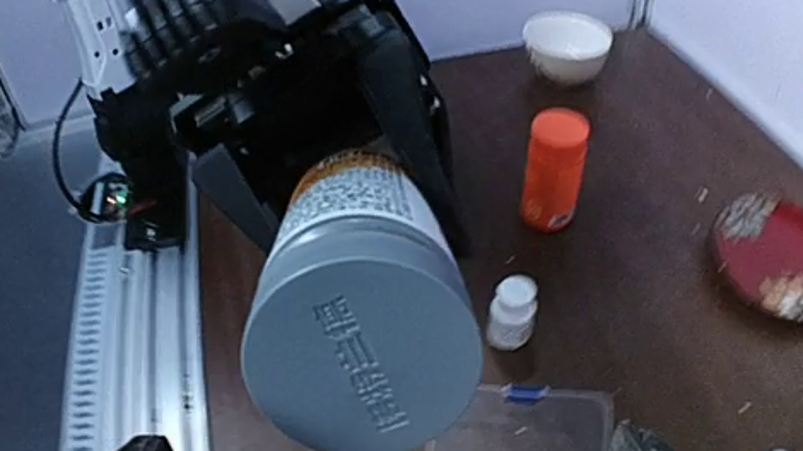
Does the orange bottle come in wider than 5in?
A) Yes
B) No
B)
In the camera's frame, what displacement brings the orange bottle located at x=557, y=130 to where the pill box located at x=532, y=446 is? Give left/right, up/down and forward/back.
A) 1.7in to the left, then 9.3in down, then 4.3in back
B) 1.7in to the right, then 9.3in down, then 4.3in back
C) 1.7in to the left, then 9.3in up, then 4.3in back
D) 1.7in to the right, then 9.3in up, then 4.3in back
A)
